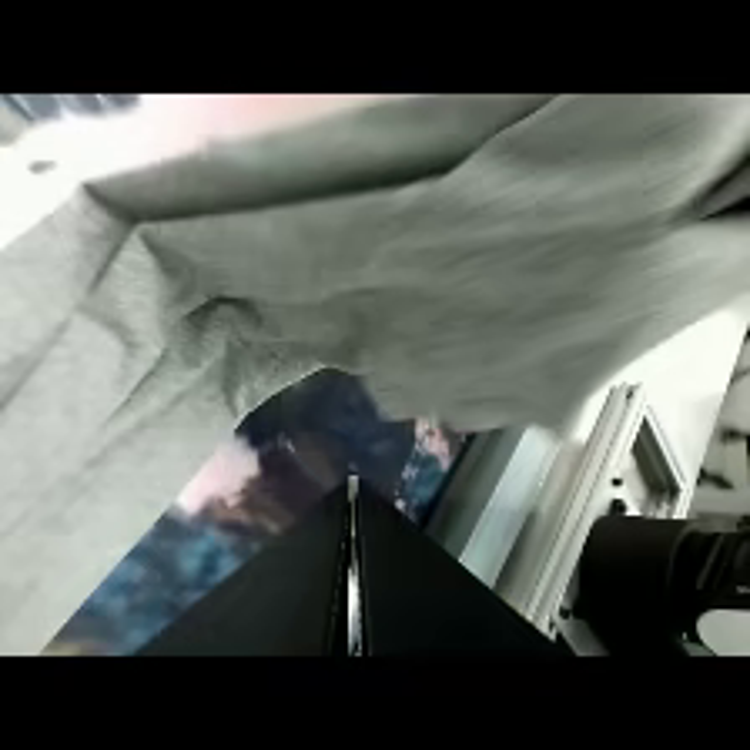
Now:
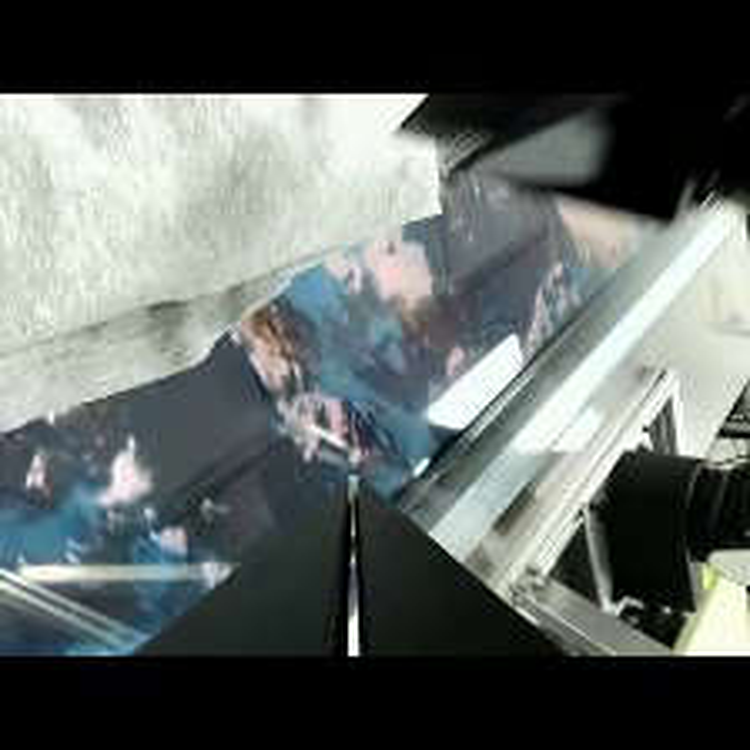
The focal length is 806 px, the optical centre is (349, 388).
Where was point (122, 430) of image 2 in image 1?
out of view
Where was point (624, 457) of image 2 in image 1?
[594, 530]
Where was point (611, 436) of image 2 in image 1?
[578, 504]
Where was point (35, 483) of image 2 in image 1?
out of view
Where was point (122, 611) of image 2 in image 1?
out of view
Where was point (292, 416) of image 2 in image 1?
out of view
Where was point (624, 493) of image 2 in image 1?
[602, 579]
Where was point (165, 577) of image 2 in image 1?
out of view
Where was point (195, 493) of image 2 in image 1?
out of view
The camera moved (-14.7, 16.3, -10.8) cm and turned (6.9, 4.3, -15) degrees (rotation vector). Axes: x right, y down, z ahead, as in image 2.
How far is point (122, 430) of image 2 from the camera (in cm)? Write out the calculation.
In image 1: out of view, so can't triangulate
Depth by eye ≈ 35.1 cm
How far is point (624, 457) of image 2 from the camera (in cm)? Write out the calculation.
In image 1: (594, 530)
Lens distortion: small
Without the rotation = (594, 530) rotated by (-6.9, -4.3, 15) degrees = (479, 681)
Parallax in y = 681 - 457 = 224 px
Pixels from centre = 681 - 388 = 293 px
Depth = (focal length · move down - pixels from centre · move ahead) / parallax = (806 · 16.3 - 293 · (-10.8)) / 224 = (13137.8 - (-3164.4)) / 224 = 16302.2 / 224 = 72.8 cm
